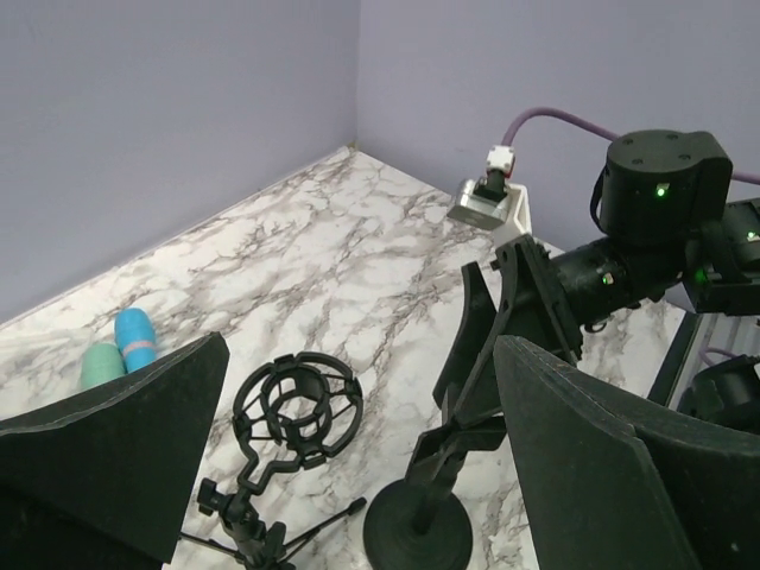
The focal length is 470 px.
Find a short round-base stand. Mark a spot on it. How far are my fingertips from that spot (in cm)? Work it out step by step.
Where the fingertips would meet: at (363, 349), depth ≈ 14.9 cm
Short round-base stand: at (410, 534), depth ≈ 45.3 cm
Ahead = object depth - fingertip depth = 45.3 - 14.9 = 30.4 cm
Right of the fingertips ≈ 3.3 cm
Down from the fingertips ≈ 22.1 cm
Total distance = √(ahead² + right² + down²) = √(30.4² + 3.3² + 22.1²) = 37.7 cm
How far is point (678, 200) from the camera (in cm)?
29.3
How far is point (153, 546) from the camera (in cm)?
10.2
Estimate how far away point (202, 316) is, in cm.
64.8
